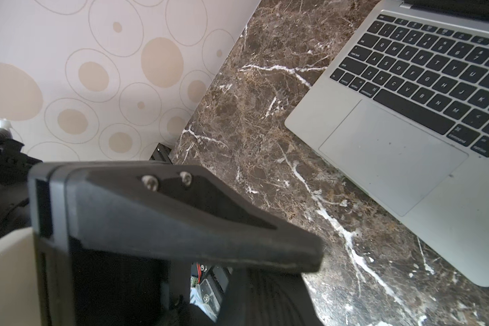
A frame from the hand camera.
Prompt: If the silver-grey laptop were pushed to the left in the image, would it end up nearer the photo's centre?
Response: Yes.

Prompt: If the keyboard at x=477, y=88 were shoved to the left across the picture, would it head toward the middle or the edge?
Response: The middle.

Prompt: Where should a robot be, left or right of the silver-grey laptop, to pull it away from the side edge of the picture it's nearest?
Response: Left.

